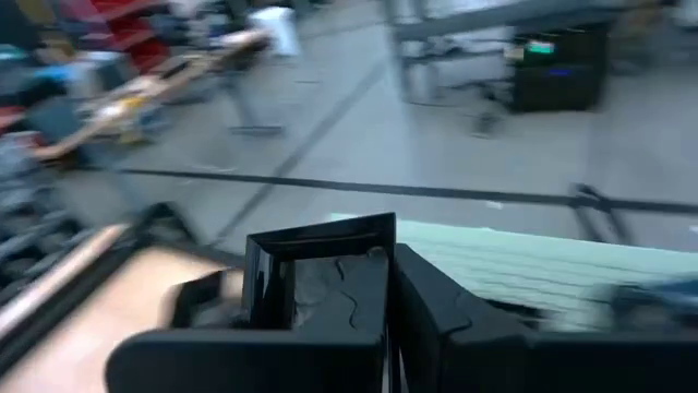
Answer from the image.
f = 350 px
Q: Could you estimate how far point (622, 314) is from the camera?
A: 0.16m
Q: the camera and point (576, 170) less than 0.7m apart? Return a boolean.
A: false
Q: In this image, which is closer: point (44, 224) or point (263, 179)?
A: point (44, 224)
